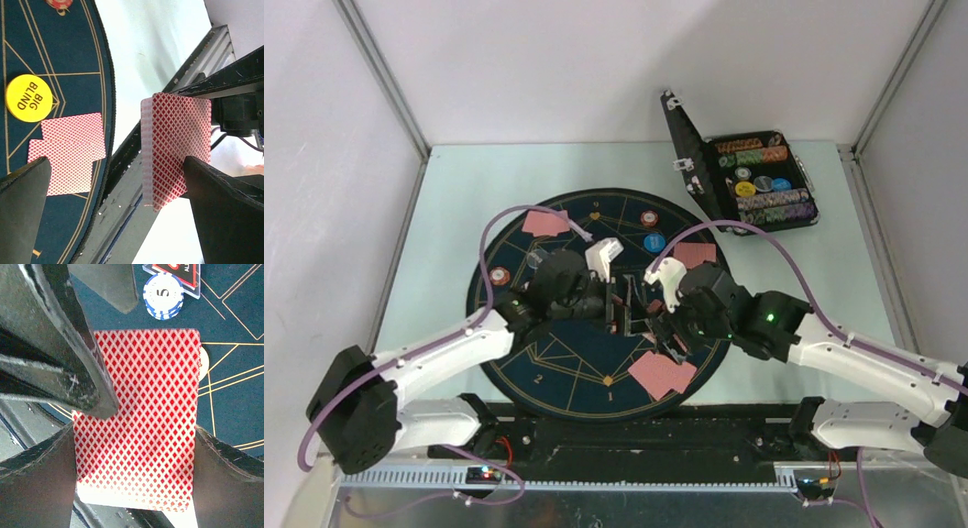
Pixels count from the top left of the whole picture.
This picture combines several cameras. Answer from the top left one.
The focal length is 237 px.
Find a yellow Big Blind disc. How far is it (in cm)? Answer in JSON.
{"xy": [29, 98], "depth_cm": 24.8}
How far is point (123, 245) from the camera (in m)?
0.353
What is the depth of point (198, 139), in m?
0.167
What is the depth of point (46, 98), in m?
0.261
